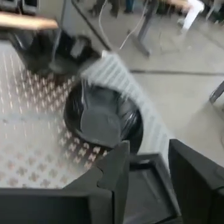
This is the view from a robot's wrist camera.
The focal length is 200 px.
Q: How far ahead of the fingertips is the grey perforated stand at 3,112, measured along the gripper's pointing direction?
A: Looks like 3.7 in.
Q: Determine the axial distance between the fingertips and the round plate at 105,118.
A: That'd be 4.1 in.
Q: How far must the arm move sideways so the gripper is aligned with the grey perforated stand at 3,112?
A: That's 5.4 in to the left.
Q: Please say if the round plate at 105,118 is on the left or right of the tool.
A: Easy: left.
